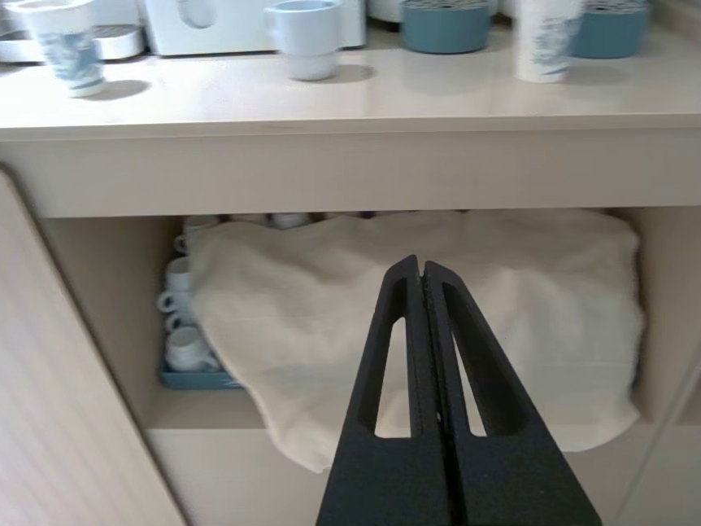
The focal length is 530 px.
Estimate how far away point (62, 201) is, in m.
0.578
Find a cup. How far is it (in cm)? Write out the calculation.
Pixel: (304, 33)
Endpoints: (272, 40), (340, 40)
Apparent size = 340 - 272 = 68 px
Physical size ≈ 7.5 cm
Distance from the camera = focal length · physical size / apparent size = 530 · 7.5 / 68 = 58.5 cm
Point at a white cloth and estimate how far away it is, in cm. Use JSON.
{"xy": [286, 282], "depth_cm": 82.8}
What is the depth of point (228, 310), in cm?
82.3
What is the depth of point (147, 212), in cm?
58.8
